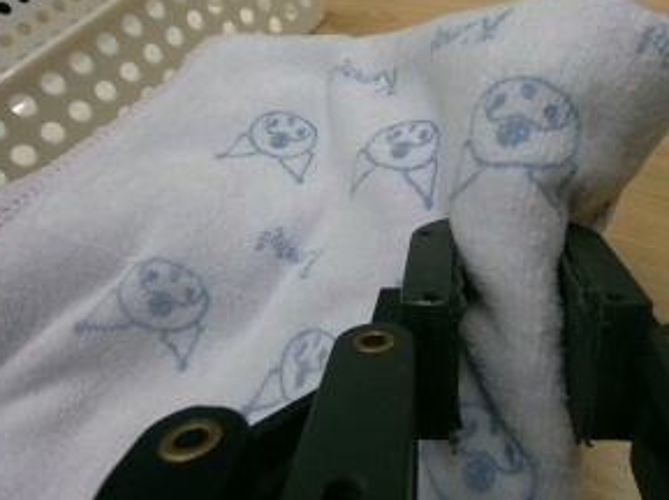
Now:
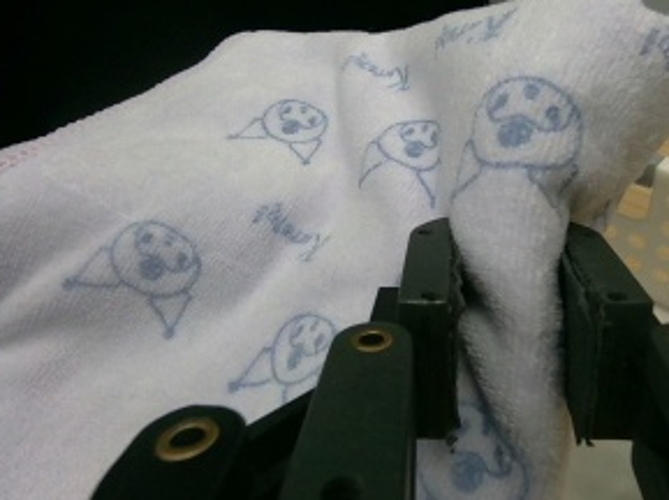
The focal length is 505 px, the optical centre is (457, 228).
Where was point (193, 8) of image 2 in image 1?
out of view
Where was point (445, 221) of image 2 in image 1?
moved
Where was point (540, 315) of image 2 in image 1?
moved
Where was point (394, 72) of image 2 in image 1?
moved
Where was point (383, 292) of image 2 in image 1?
on the gripper
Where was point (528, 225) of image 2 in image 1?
moved
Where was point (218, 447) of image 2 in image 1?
on the gripper
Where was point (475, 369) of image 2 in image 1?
moved
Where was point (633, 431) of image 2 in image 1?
on the gripper
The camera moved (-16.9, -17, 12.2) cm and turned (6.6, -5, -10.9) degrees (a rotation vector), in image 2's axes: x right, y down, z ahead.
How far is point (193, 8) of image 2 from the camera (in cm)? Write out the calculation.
Match in image 1: out of view, so can't triangulate
Estimated depth ~ 81.5 cm
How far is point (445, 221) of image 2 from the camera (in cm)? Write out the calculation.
Match in image 1: it moved, so can't triangulate
Estimated depth ~ 9.9 cm
